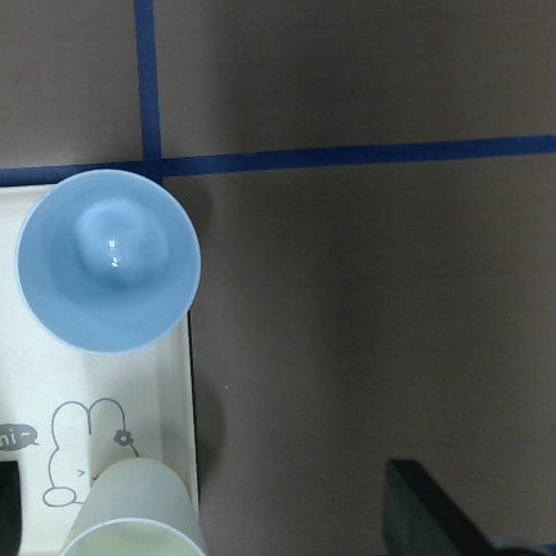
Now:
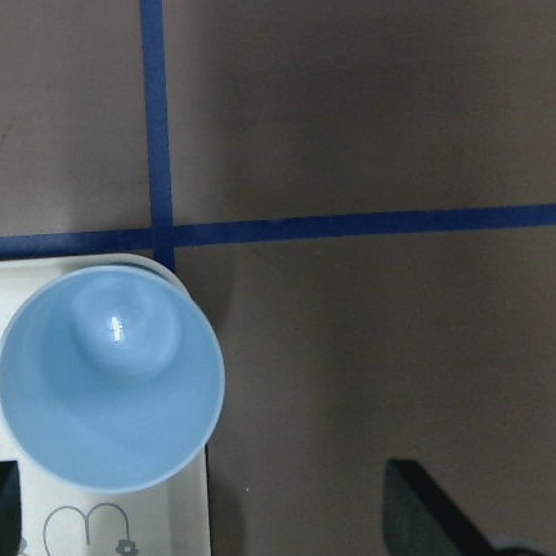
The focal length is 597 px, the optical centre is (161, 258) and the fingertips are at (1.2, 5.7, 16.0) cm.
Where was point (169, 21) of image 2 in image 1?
out of view
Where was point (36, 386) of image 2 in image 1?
[48, 281]
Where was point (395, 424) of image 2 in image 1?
[358, 330]
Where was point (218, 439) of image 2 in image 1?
[200, 342]
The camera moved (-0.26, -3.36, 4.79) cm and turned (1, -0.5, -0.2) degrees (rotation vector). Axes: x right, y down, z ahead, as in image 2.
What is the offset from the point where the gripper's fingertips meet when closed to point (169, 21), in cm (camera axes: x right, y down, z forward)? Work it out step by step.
Match in image 1: out of view, so can't triangulate
Depth ~ 26.8 cm
Right of the camera = (x - centre x) * depth / focal length = (169 - 161) * 26.8 / 597 = 0.4 cm
Down from the camera = (y - centre y) * depth / focal length = (21 - 258) * 26.8 / 597 = -10.6 cm
From the fingertips = (right, down, depth) - fingertips = (0.4, -10.6, 26.8) - (1.2, 5.7, 16.0) = (-0.8, -16.3, 10.8) cm
Between the fingers? no
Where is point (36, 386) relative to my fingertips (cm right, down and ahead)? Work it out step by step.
Match in image 1: (48, 281)
Lens distortion: small
Without the rotation = (48, 281) rotated by (-1, 0.5, 0.2) degrees = (53, 291)
Disparity in y = 291 - 386 = -95 px
Pixels from centre = 291 - 258 = 33 px
Depth = (focal length * move down - pixels from centre * move ahead) / disparity = (597 * (-3.36) - 33 * 4.79) / (-95) = (-2005.92 - 158.07) / (-95) = -2163.99 / (-95) = 22.8 cm
Right of the camera = (x - centre x) * depth / focal length = (36 - 161) * 22.8 / 597 = -4.8 cm
Down from the camera = (y - centre y) * depth / focal length = (386 - 258) * 22.8 / 597 = 4.9 cm
From the fingertips = (right, down, depth) - fingertips = (-4.8, 4.9, 22.8) - (1.2, 5.7, 16.0) = (-6.0, -0.8, 6.8) cm
Between the fingers? no
